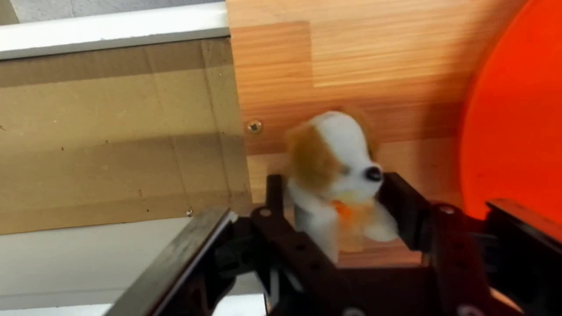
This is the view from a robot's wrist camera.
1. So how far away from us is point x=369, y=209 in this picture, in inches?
6.1 inches or so.
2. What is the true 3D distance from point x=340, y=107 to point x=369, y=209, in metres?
approx 0.052 metres
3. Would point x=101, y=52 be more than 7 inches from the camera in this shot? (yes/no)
yes
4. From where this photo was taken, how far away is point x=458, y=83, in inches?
6.1 inches.
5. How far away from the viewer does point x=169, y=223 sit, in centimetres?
Looks like 27.7 centimetres.
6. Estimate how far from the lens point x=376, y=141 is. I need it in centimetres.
It's 16.3 centimetres away.
